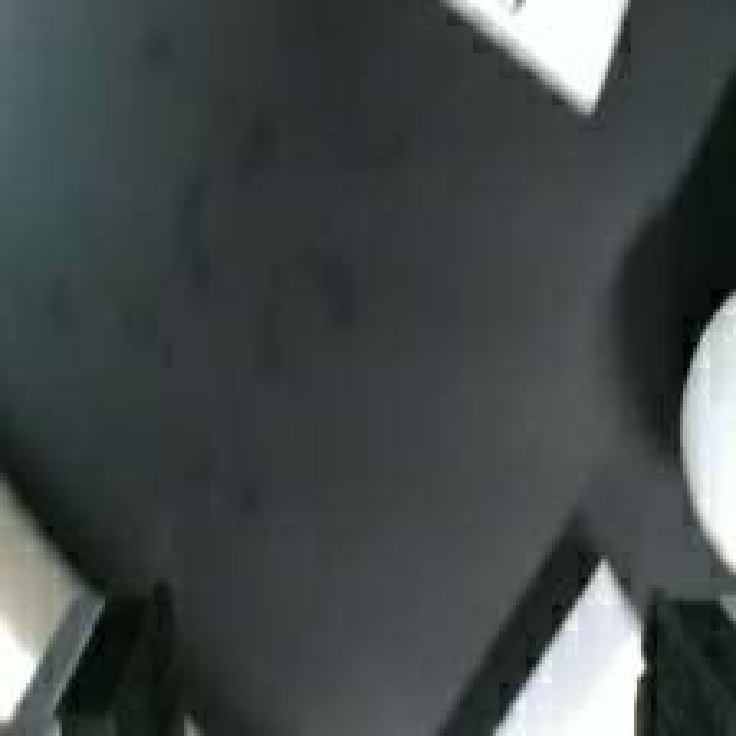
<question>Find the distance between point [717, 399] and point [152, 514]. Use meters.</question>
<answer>approx. 0.216 meters</answer>
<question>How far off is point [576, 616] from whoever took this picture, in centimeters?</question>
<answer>approx. 21.6 centimeters</answer>
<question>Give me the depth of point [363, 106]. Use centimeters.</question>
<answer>approx. 18.8 centimeters</answer>
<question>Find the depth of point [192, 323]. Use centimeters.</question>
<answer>approx. 20.2 centimeters</answer>
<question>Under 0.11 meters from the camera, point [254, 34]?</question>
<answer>no</answer>
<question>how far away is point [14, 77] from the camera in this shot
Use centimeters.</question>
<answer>approx. 18.6 centimeters</answer>
